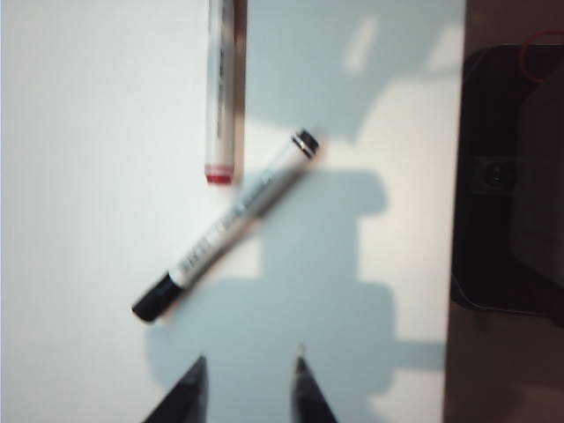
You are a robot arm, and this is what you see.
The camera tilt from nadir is 12 deg.
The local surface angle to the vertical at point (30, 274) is 90 deg.
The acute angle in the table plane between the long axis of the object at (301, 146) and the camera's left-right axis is 46 deg.
